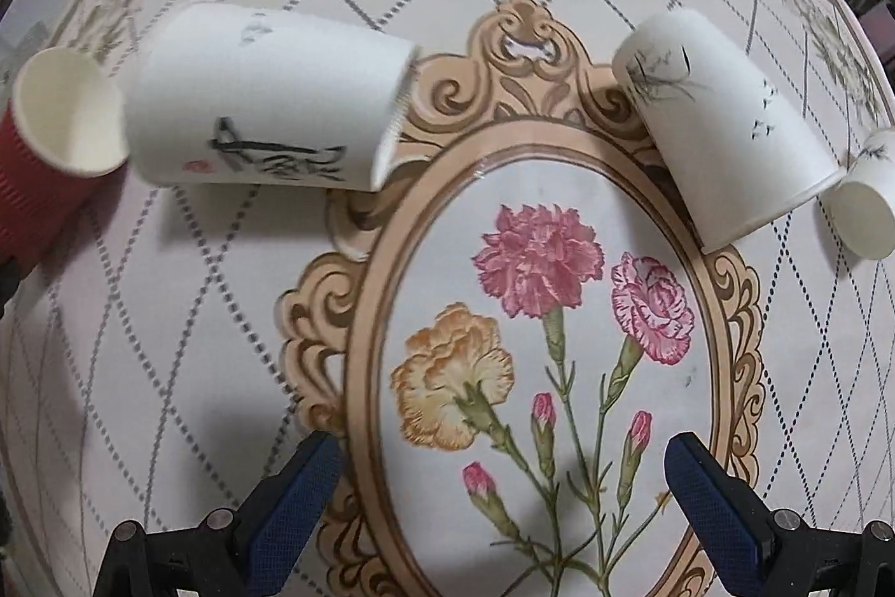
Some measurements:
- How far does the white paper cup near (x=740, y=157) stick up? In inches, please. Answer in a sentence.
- It's 2.7 inches tall.
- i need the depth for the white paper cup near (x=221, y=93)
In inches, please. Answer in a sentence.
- The white paper cup near (x=221, y=93) sits about 2.9 inches away.
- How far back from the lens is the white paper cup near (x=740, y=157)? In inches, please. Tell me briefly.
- 4.1 inches or so.
